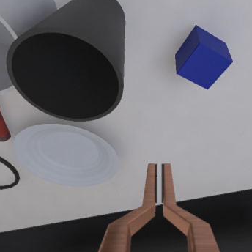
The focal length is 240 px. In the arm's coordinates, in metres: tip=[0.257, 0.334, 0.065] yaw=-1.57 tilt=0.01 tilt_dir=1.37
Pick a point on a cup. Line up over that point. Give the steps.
Cup: at (72, 62)
Where the gripper would land: (161, 40)
Offset right in the picture ≈ -0.079 m
Offset up in the picture ≈ 0.001 m
Picture right, in the arm's axes = (cos(yaw), sin(yaw)) = (cos(-1.57), sin(-1.57)) = (0.001, -1.000)
Picture up, in the arm's axes = (-sin(yaw), cos(yaw)) = (1.000, 0.001)
Move = offset right × picture right + offset up × picture up = -0.079 × (0.001, -1.000) + 0.001 × (1.000, 0.001) = (0.001, 0.079) m
Goal = tip + move = (0.257, 0.334) + (0.001, 0.079) = (0.258, 0.413) m
Distance to move = √(0.001² + 0.079²) = 0.079 m
Lined up already (within 0.02 m)? 0.079 ≥ 0.02, so no
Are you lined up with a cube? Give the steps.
Cube: at (202, 58)
Where the gripper would land: (161, 40)
Offset right in the picture ≈ 0.038 m
Offset up in the picture ≈ 0.002 m
Picture right, in the arm's axes = (cos(yaw), sin(yaw)) = (cos(-1.57), sin(-1.57)) = (0.001, -1.000)
Picture up, in the arm's axes = (-sin(yaw), cos(yaw)) = (1.000, 0.001)
Move = offset right × picture right + offset up × picture up = 0.038 × (0.001, -1.000) + 0.002 × (1.000, 0.001) = (0.002, -0.038) m
Goal = tip + move = (0.257, 0.334) + (0.002, -0.038) = (0.259, 0.296) m
Distance to move = √(0.002² + (-0.038)²) = 0.038 m
Lined up (within 0.02 m)? 0.038 ≥ 0.02, so no
